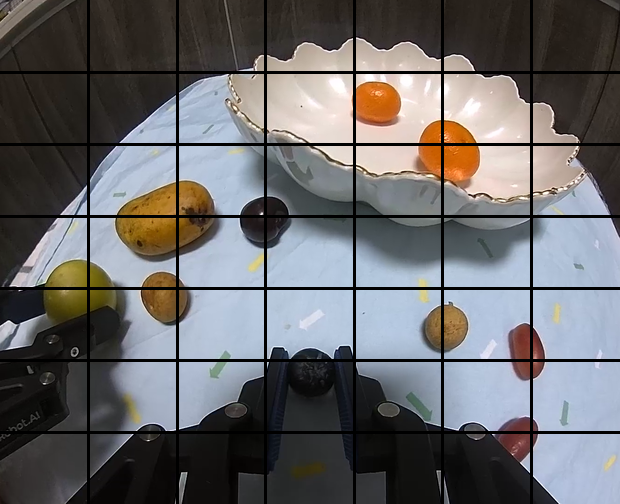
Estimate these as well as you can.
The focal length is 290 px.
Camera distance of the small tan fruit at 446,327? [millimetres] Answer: 116 mm.
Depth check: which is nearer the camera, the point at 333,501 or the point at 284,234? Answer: The point at 333,501.
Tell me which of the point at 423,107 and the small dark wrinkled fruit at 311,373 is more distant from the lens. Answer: The point at 423,107.
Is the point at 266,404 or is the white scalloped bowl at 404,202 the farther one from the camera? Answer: The white scalloped bowl at 404,202.
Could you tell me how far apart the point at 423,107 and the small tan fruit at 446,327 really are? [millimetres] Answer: 253 mm.
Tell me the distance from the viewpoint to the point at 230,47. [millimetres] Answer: 399 mm.
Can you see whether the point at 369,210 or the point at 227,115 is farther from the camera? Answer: The point at 227,115.
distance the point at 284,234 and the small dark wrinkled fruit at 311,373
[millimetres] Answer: 92 mm.
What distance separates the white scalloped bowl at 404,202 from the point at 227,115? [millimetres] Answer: 249 mm.
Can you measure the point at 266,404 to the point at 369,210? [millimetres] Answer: 141 mm.
